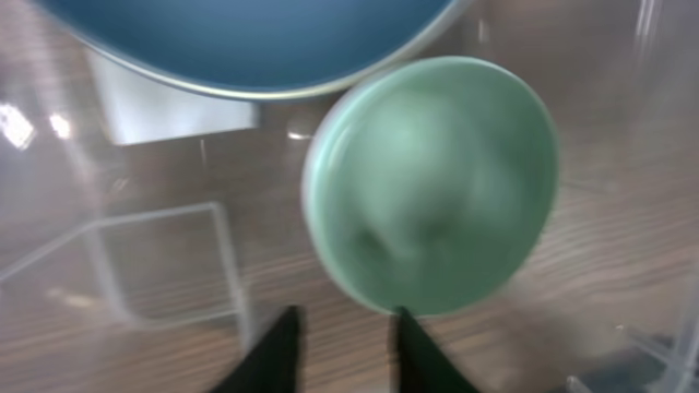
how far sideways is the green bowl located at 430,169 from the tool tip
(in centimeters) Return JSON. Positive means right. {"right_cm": 4.7}
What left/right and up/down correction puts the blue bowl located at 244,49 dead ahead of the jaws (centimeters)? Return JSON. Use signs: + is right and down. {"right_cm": -4.9, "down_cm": -6.2}
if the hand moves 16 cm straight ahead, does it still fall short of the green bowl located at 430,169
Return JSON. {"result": false}
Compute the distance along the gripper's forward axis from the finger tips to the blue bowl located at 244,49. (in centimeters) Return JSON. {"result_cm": 10.6}
